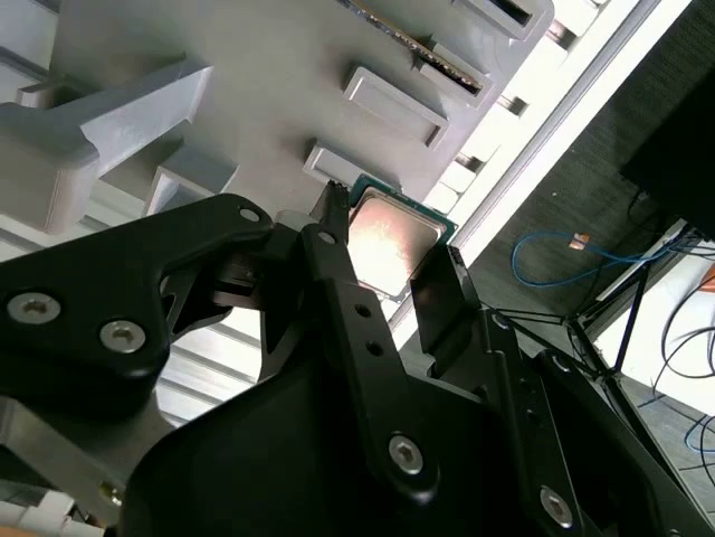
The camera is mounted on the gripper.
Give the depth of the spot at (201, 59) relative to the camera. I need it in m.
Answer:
Estimated at 0.234 m.
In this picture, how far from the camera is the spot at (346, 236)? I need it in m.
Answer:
Depth: 0.121 m.
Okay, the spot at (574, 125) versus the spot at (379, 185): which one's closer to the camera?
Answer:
I'd say the spot at (379, 185).
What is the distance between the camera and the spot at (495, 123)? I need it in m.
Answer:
It's 0.255 m away.
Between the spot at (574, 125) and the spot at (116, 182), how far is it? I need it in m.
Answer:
The distance is about 0.280 m.
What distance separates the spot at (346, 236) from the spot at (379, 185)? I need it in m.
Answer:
Looks like 0.030 m.
